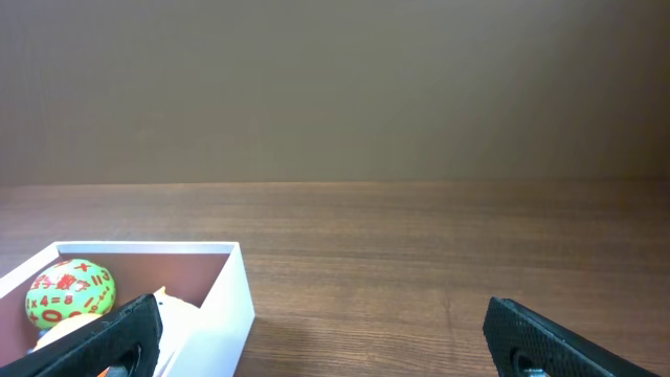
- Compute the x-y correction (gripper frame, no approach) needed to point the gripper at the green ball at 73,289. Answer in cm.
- 22.0 cm left, 12.6 cm down
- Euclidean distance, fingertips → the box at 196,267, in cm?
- Approx. 26.7 cm
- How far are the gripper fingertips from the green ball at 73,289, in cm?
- Approx. 29.5 cm
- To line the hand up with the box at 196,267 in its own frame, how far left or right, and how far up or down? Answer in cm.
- 13.1 cm left, 13.3 cm down
